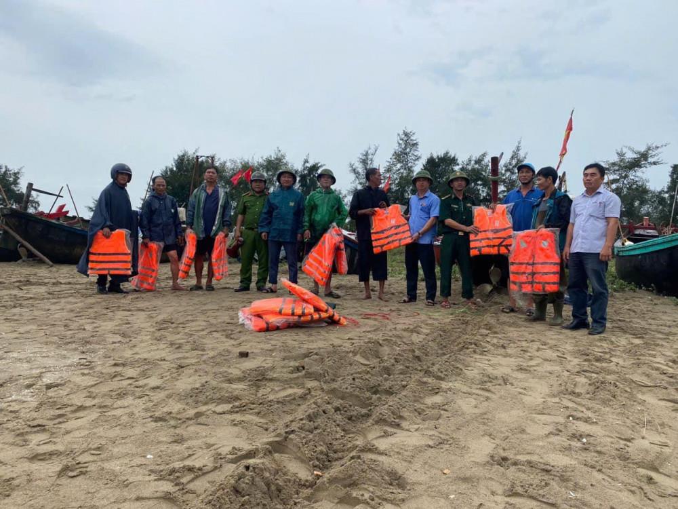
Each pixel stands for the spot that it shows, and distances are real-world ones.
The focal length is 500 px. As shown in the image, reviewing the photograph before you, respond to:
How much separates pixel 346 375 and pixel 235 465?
1.26 metres

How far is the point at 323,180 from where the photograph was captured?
6.65 meters

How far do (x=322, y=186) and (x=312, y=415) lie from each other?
174 inches

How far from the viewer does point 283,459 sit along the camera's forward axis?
7.23 feet

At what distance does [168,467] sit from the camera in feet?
6.80

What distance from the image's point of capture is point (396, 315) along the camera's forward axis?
216 inches

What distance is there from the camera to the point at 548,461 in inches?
89.7

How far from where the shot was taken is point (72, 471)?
2.03 m

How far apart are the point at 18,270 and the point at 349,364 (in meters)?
10.2

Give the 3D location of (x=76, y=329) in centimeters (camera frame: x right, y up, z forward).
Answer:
(-238, -68, 449)

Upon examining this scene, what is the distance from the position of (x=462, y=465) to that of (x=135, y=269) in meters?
6.29

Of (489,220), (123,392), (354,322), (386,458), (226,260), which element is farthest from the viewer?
(226,260)

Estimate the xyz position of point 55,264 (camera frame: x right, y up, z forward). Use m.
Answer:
(-7.19, -0.25, 12.59)

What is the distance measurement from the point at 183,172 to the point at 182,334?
30865 millimetres

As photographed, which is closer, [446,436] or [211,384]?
[446,436]

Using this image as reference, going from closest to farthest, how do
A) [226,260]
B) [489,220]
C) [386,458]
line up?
[386,458], [489,220], [226,260]

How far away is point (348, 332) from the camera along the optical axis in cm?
443

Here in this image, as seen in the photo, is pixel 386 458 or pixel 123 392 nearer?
pixel 386 458

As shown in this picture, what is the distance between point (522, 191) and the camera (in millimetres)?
6211

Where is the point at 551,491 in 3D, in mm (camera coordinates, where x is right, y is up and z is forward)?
(864, -963, 2020)

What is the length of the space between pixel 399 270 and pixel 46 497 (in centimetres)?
1054

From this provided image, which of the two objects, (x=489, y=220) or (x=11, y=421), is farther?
(x=489, y=220)

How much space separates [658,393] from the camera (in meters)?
3.28
